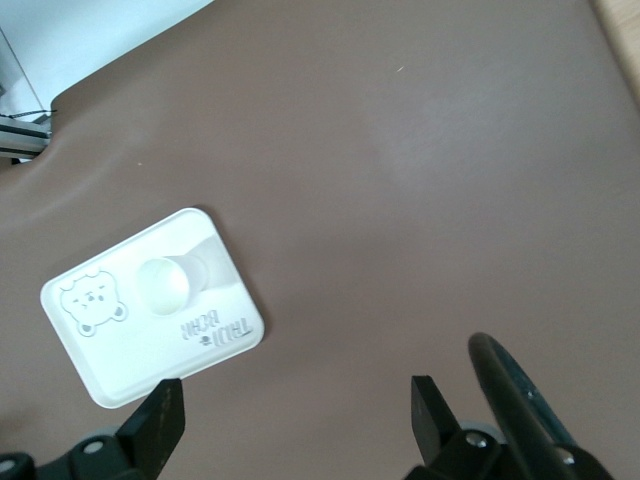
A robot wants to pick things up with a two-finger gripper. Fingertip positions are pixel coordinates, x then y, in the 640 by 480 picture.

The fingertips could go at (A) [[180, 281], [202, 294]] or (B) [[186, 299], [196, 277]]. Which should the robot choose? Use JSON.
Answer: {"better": "A", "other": "finger_hits_object"}

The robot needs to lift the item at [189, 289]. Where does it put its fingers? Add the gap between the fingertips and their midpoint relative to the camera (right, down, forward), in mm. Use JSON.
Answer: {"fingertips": [[172, 276], [199, 258]], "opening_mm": 50, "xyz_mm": [-198, 38, 560]}

